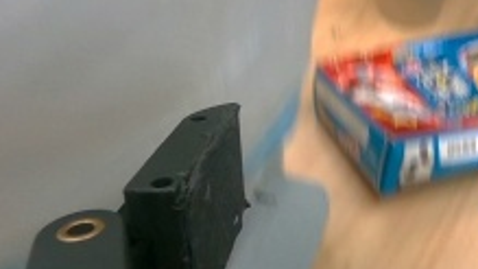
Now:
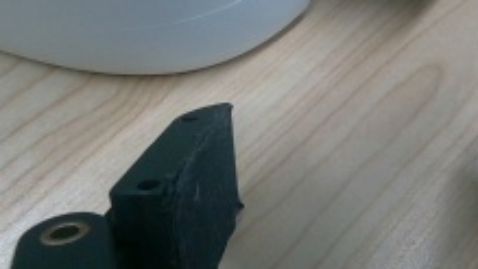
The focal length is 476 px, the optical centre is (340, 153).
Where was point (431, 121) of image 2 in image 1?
out of view
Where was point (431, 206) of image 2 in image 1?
out of view
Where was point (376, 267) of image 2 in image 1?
out of view
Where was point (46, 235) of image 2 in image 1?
on the gripper
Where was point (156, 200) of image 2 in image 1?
on the gripper
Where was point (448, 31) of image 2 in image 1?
out of view
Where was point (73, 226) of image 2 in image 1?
on the gripper
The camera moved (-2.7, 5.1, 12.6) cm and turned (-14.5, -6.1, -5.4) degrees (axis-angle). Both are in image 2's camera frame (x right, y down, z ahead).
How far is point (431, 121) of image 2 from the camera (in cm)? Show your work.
In image 1: out of view, so can't triangulate
Estimated depth ≈ 11.6 cm
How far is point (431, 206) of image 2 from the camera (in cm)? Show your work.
In image 1: out of view, so can't triangulate
Estimated depth ≈ 10.7 cm
